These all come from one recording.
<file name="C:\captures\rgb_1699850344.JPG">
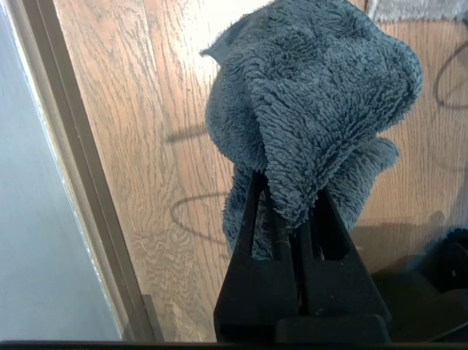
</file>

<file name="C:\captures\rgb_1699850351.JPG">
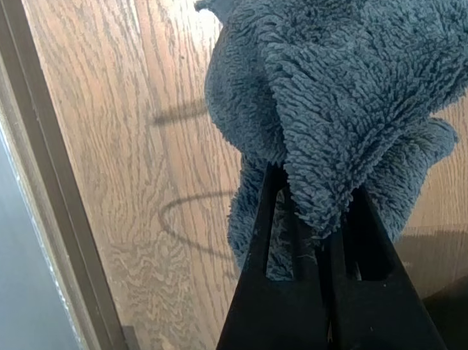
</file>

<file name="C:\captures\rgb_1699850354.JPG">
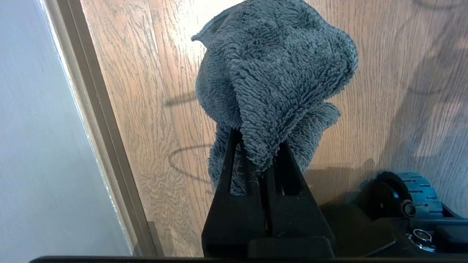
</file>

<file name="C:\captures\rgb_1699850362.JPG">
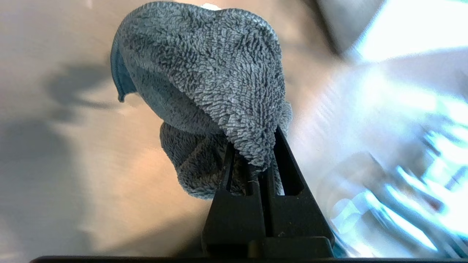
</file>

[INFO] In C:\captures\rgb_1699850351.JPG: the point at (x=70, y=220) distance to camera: 520 mm
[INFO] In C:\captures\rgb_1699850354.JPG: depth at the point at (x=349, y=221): 491 mm
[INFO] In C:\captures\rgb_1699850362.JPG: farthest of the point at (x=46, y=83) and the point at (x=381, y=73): The point at (x=381, y=73)
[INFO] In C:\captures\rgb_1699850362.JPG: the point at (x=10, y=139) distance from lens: 257 mm
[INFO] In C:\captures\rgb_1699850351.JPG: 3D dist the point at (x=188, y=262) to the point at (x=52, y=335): 177 mm
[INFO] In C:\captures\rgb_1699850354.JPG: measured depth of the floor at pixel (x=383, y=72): 451 mm
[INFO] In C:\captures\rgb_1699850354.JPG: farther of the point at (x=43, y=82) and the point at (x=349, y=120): The point at (x=349, y=120)
